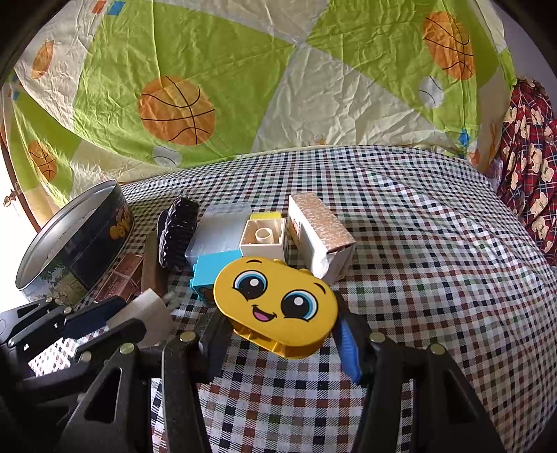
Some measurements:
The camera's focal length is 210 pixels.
Taking 40 cm as the threshold, is the turquoise toy brick at (212,268) beyond it from the camera?
Answer: No.
Quick one: depth of the white USB charger at (146,310)? (Unit: cm)
Answer: From the viewpoint of this photo, the white USB charger at (146,310) is 12.0 cm away.
distance from camera to point (170,322)? (Unit: cm)
Answer: From the lens, point (170,322) is about 13.8 cm away.
The cream brick at (263,239) is how far from the camera? (Unit: cm)
Answer: Looking through the camera, the cream brick at (263,239) is about 15.8 cm away.
The beige carton at (320,237) is how far from the camera? (Unit: cm)
Answer: The z-distance from the camera to the beige carton at (320,237) is 14.9 cm.
point (410,123) vs point (420,245), which is further away
Answer: Of point (410,123) and point (420,245), the more distant from the viewpoint is point (410,123).
Which of point (343,183) and point (334,319) is at the front, depth-wise?
Answer: Checking point (343,183) against point (334,319), the one with less depth is point (334,319).
